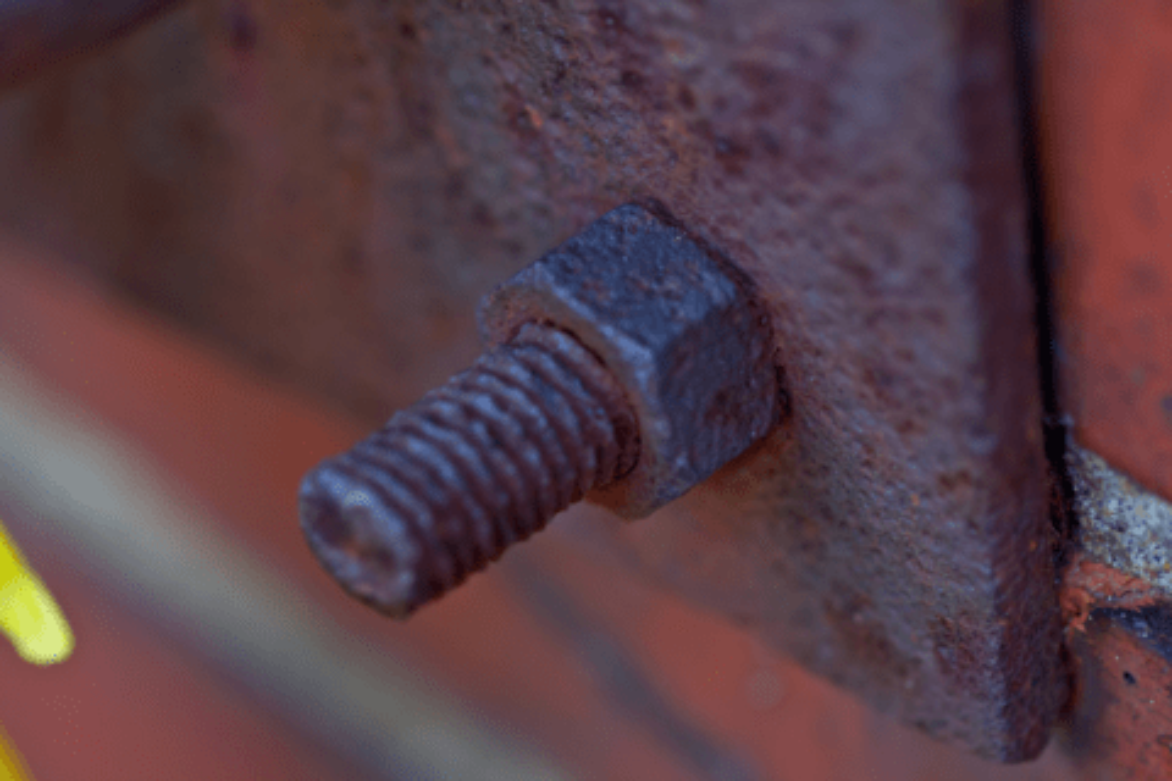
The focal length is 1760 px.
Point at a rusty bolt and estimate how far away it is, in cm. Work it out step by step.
Pixel: (555, 411)
Endpoints: (325, 562), (745, 284)
Apparent span = √((745 - 325)² + (562 - 284)²) = 504 px
True span ≈ 3.5 cm
Distance from the camera = focal length × true span / apparent span = 1760 × 3.5 / 504 = 12.2 cm
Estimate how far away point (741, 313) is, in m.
0.12
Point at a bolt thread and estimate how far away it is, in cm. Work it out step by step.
Pixel: (470, 469)
Endpoints: (325, 565), (614, 379)
Apparent span = √((614 - 325)² + (565 - 379)²) = 344 px
True span ≈ 2.3 cm
Distance from the camera = focal length × true span / apparent span = 1760 × 2.3 / 344 = 11.8 cm
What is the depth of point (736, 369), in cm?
12.4
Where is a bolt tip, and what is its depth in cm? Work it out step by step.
Pixel: (360, 540)
Endpoints: (311, 472), (411, 611)
Apparent span = √((411 - 311)² + (611 - 472)²) = 171 px
True span ≈ 1.1 cm
Distance from the camera = focal length × true span / apparent span = 1760 × 1.1 / 171 = 11.3 cm
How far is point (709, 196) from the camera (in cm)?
12.2
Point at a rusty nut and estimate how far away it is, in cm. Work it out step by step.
Pixel: (655, 345)
Endpoints: (577, 235), (736, 455)
Apparent span = √((736 - 577)² + (455 - 235)²) = 271 px
True span ≈ 1.9 cm
Distance from the camera = focal length × true span / apparent span = 1760 × 1.9 / 271 = 12.3 cm
